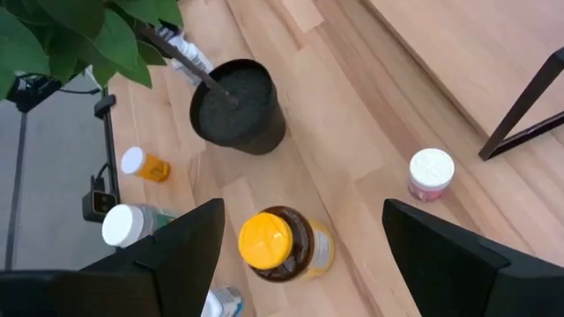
1. Next, the distance between the black plant pot at (245, 127) and the yellow cap at (265, 234). Give it in inches.
6.1 inches
2. Set the gripper width for the yellow cap at (265, 234): how wide is it? Give it in inches.
1.9 inches
3. How wide do my fingers need to spread to hold the black plant pot at (245, 127)? Give it in inches.
4.7 inches
4. Please compare the yellow cap at (265, 234) and the black plant pot at (245, 127) and say which is nearer to the camera.
the yellow cap
